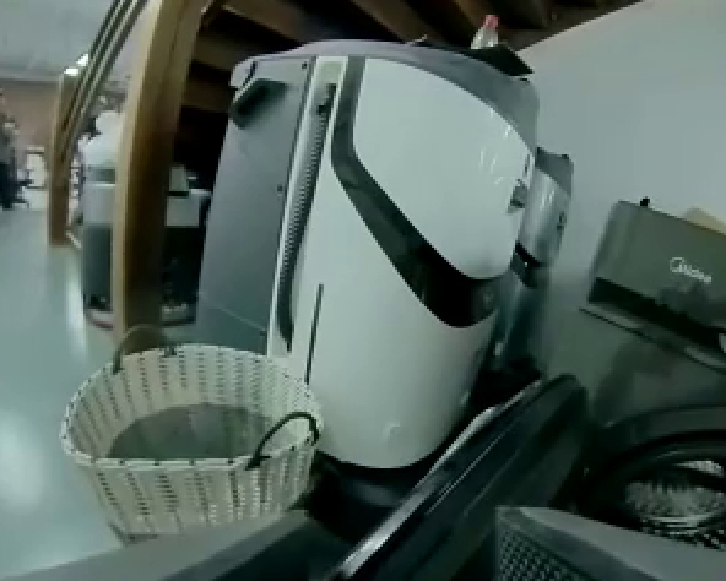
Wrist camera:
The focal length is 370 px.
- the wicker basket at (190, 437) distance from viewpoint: 72.4 centimetres
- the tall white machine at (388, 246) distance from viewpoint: 62.9 centimetres
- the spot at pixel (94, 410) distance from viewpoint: 54.0 centimetres
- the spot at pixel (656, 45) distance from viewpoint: 123.0 centimetres
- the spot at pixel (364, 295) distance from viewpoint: 65.4 centimetres
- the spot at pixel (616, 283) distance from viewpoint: 35.4 centimetres
